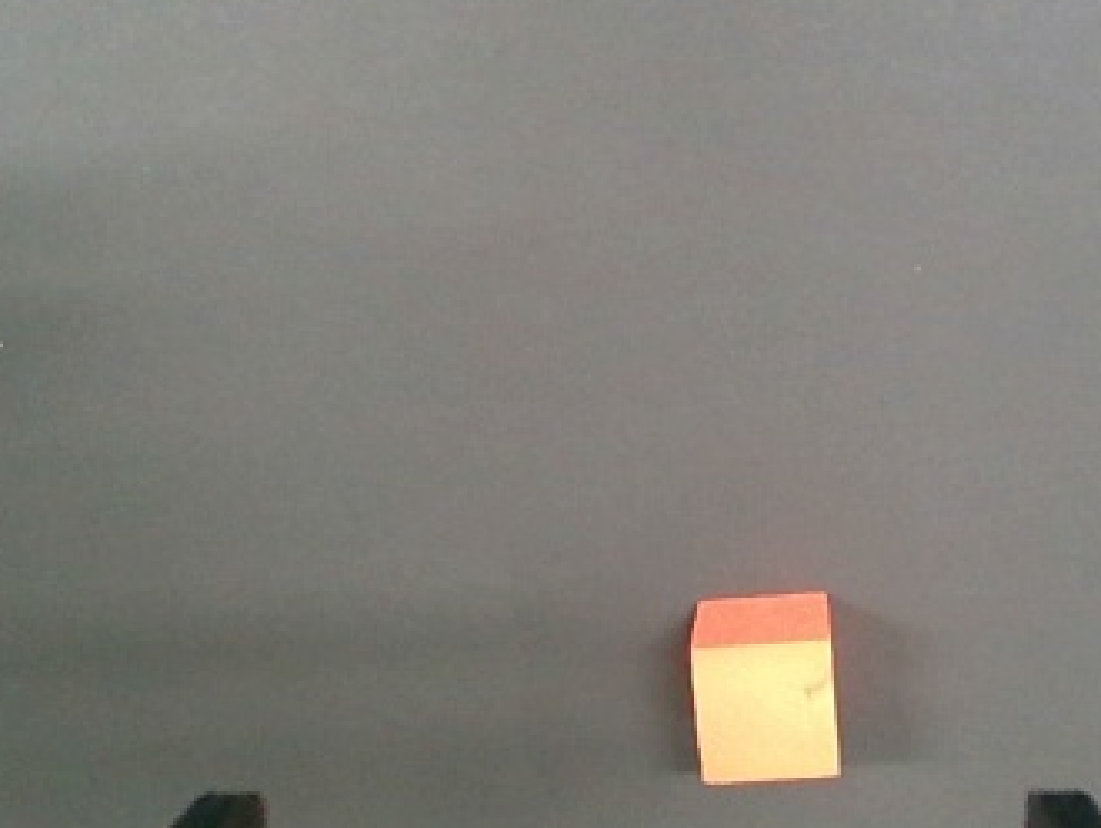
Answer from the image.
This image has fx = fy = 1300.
Query: For a two-finger grasp, how wide is the orange block located at column 759, row 652?
Result: Edge to edge, the orange block located at column 759, row 652 spans 2.3 in.
Query: Please report the distance between the lens and the orange block located at column 759, row 652.
Result: The orange block located at column 759, row 652 sits 21.9 in from the camera.
